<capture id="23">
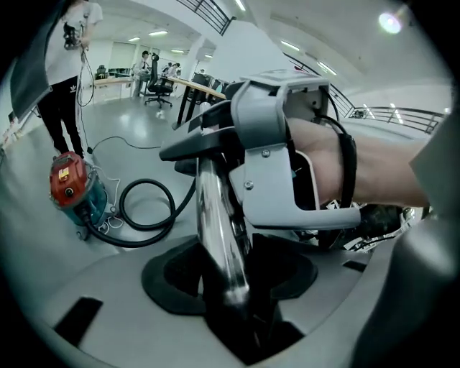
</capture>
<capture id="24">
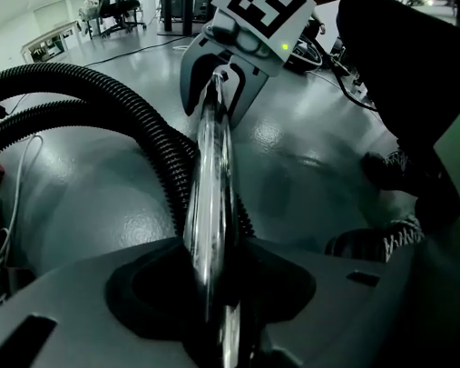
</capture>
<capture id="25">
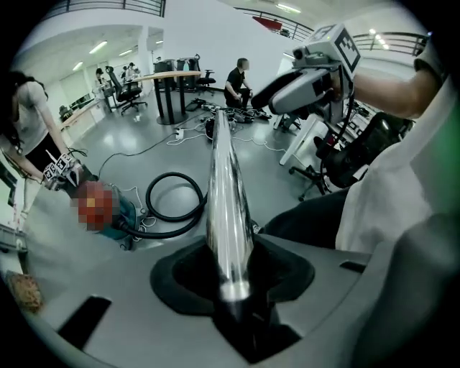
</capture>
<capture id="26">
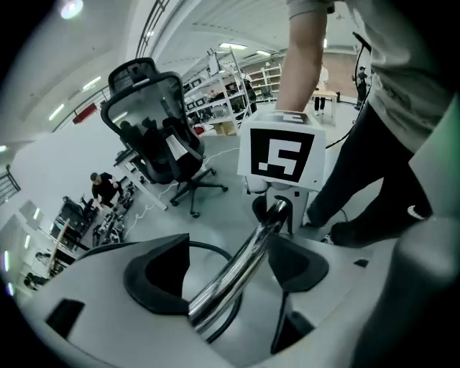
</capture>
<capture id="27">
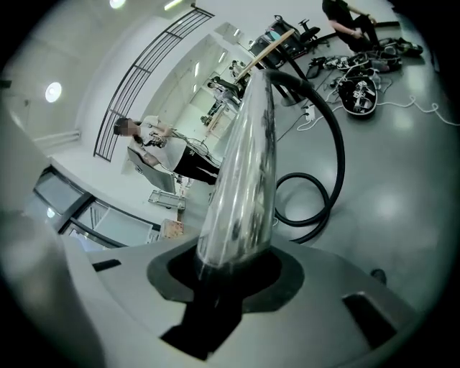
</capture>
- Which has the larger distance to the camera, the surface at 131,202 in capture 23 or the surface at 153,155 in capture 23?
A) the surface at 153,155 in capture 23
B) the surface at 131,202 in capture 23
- A) the surface at 153,155 in capture 23
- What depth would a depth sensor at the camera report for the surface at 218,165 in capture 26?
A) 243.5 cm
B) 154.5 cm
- B) 154.5 cm
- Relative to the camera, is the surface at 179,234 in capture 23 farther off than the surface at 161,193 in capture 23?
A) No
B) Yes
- A) No
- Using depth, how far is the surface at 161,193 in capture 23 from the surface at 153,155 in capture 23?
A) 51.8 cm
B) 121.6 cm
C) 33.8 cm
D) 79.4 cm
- A) 51.8 cm
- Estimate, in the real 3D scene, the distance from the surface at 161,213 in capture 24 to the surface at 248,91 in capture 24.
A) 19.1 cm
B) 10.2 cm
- A) 19.1 cm
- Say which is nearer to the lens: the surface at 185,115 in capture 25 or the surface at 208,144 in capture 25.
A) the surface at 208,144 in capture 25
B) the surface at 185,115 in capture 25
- A) the surface at 208,144 in capture 25
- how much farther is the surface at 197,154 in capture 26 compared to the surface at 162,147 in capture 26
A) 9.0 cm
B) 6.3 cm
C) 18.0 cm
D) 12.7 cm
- C) 18.0 cm
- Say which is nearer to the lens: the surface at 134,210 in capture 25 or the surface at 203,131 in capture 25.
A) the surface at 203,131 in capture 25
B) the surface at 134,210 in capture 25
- B) the surface at 134,210 in capture 25
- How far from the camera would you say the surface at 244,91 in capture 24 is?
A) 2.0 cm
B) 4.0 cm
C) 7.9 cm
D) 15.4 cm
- D) 15.4 cm
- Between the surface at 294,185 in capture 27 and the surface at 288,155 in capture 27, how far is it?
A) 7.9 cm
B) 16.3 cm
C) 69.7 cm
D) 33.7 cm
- D) 33.7 cm
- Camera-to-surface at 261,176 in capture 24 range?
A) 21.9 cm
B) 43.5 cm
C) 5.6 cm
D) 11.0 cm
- A) 21.9 cm
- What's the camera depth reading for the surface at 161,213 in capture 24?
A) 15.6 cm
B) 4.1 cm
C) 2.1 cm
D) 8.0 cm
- A) 15.6 cm
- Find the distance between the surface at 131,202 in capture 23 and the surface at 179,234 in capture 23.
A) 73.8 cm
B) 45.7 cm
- B) 45.7 cm
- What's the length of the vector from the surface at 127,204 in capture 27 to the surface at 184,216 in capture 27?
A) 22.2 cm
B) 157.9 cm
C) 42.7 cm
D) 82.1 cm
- B) 157.9 cm
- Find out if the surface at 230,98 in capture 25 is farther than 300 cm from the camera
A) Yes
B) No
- B) No
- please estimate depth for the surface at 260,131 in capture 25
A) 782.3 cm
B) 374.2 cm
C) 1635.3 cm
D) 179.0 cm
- D) 179.0 cm
